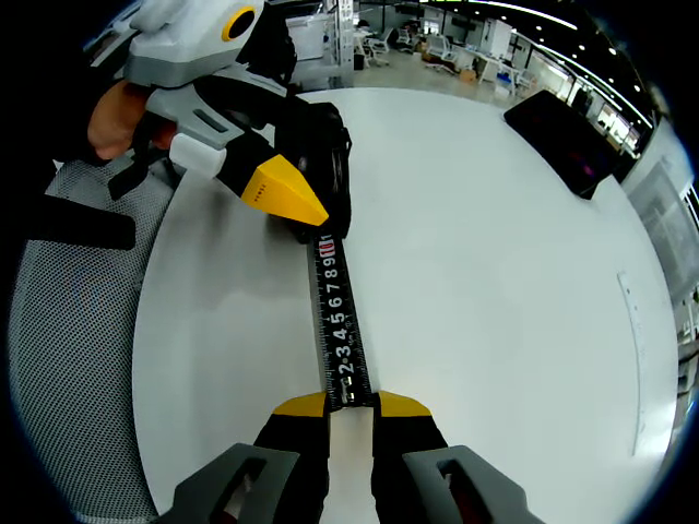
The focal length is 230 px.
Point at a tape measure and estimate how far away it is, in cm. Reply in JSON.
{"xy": [347, 386], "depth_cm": 10.9}
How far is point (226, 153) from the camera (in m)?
0.102
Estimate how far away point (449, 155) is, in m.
0.221
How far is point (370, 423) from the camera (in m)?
0.120
